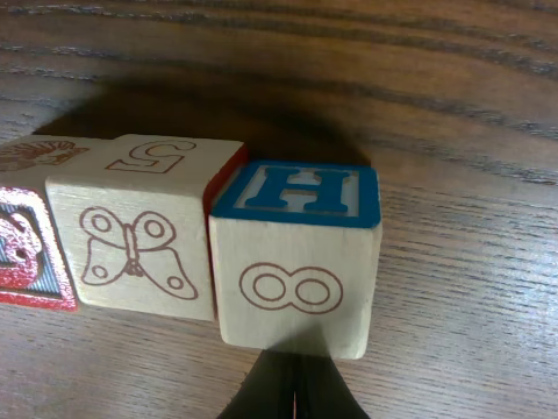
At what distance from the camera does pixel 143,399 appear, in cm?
14.5
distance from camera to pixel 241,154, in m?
0.085
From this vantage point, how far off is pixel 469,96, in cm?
7.7
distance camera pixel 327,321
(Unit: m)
0.071
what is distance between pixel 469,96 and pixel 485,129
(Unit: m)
0.008
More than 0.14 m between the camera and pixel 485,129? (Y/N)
N
